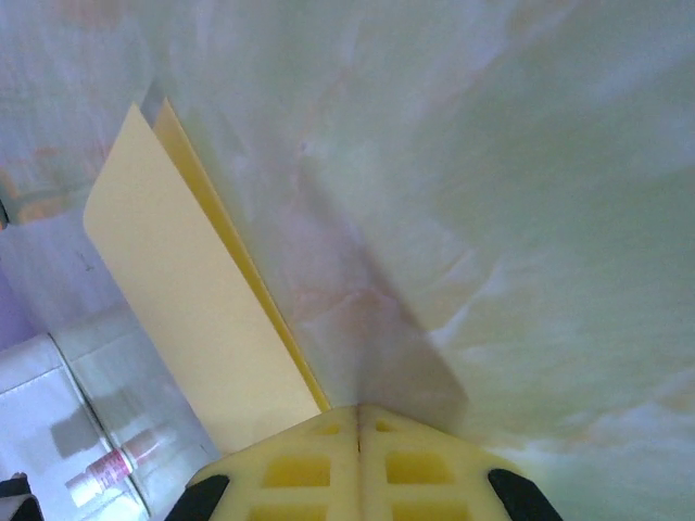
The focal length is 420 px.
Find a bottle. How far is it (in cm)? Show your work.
Position in the image: (119, 464)
Endpoints: (113, 450), (128, 474)
Size in the image = √((128 − 113)² + (474 − 450)²) = 28 px
Real size ≈ 2.7 cm
Distance = focal length × real size ÷ size in the image = 420 × 2.7 ÷ 28 = 40.5 cm
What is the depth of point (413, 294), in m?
0.071
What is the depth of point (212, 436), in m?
0.180
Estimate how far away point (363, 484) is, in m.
0.061
